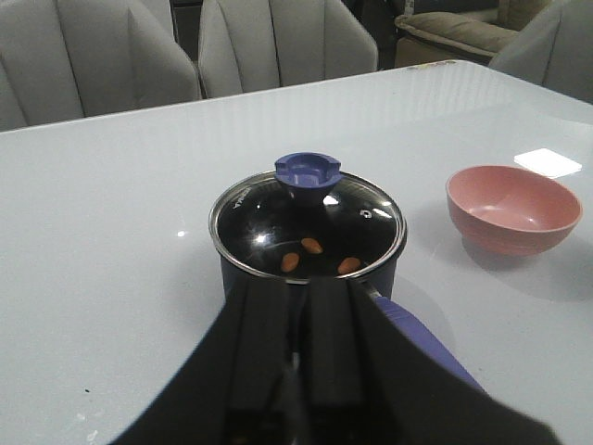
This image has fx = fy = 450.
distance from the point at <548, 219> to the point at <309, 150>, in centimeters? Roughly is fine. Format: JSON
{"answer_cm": 35}

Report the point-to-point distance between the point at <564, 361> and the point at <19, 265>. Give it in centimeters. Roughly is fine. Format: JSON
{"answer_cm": 53}

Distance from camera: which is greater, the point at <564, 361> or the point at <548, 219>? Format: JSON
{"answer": "point at <548, 219>"}

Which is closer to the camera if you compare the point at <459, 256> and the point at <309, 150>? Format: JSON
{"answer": "point at <459, 256>"}

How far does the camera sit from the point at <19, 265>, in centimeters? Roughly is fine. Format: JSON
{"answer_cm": 49}

